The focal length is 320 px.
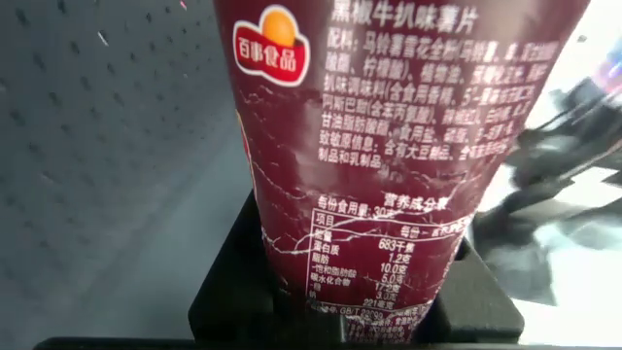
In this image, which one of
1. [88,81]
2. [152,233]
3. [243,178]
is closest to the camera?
[88,81]

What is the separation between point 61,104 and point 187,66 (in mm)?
136

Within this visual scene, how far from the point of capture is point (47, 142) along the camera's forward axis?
19.9 cm

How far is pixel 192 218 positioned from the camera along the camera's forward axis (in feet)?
1.212

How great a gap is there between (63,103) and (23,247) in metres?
0.097

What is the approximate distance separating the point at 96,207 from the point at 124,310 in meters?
0.096

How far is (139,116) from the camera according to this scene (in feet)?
0.890

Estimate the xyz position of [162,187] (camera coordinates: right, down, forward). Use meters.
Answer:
(-0.158, 0.009, 0.339)

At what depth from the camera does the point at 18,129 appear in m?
0.181

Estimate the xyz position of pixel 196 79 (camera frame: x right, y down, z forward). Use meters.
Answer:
(-0.122, -0.107, 0.340)

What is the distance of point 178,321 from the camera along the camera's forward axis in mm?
284

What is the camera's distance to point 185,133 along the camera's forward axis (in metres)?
0.352

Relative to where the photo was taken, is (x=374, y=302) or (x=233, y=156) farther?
(x=233, y=156)

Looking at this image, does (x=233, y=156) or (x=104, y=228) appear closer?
(x=104, y=228)

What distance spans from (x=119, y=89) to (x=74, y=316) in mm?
187

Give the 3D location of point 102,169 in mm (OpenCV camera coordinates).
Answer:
(-164, -8, 249)

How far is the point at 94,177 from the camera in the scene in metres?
0.244

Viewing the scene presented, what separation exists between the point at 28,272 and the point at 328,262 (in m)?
0.247

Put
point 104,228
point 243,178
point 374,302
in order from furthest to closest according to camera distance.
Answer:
point 243,178 > point 104,228 > point 374,302

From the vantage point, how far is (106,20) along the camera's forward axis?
0.212m

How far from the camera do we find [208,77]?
36.1 cm

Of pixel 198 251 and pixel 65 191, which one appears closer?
pixel 65 191

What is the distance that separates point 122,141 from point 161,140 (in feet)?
0.172
